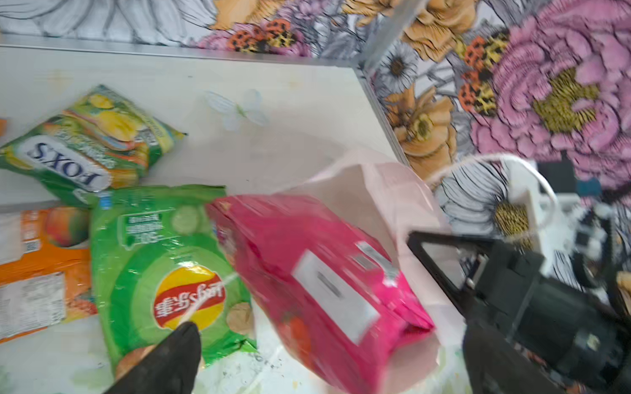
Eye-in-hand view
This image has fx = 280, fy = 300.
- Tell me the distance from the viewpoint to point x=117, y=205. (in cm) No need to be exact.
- Around 33 cm
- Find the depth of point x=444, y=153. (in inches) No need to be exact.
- Around 26 in
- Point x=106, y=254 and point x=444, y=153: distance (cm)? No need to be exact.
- Around 65 cm
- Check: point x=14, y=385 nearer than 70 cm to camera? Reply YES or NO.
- YES
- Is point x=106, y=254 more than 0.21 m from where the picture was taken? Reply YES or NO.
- YES
